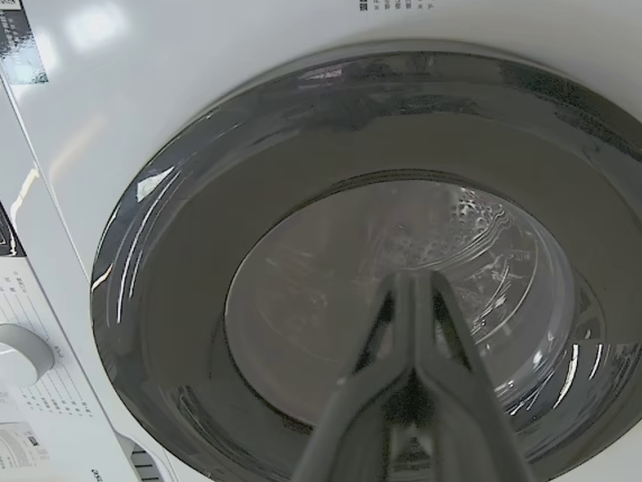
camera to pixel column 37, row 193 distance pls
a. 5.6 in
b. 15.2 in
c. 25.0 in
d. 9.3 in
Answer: b
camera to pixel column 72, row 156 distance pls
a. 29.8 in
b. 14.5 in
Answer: b
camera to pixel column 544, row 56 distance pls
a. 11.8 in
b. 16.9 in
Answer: a
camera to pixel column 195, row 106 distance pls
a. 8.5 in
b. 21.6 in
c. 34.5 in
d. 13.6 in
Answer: d
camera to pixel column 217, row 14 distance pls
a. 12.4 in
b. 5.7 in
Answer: a
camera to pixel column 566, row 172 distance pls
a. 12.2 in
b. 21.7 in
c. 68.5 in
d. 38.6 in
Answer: a
